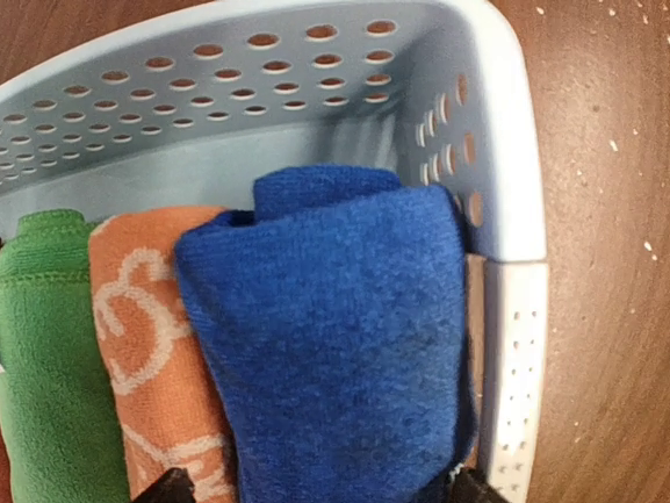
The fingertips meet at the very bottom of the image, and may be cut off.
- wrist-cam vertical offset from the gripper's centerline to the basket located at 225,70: 10 cm up.
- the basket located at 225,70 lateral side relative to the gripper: Left.
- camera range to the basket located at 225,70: 10 cm.
